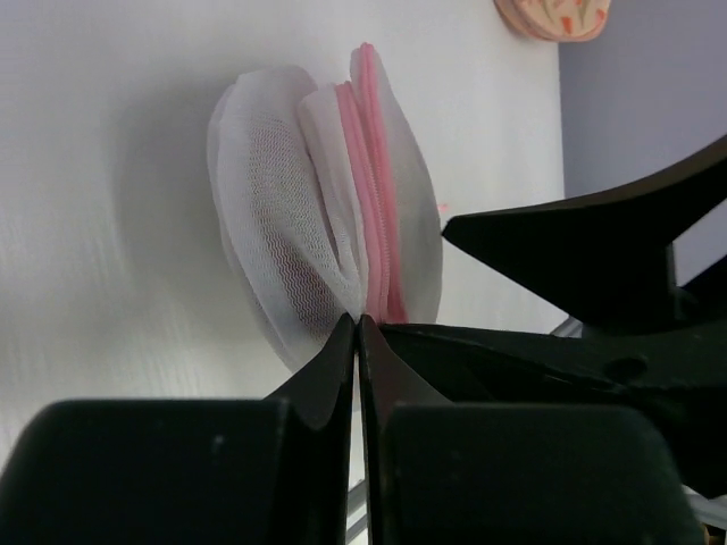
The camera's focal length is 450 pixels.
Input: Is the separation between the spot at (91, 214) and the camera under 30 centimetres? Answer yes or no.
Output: yes
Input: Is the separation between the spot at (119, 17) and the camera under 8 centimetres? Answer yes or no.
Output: no
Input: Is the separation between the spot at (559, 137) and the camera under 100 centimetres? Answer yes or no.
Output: yes
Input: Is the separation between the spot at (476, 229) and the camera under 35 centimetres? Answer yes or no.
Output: yes
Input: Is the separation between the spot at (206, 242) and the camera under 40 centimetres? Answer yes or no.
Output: yes
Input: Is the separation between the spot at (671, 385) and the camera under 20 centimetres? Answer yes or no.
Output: yes
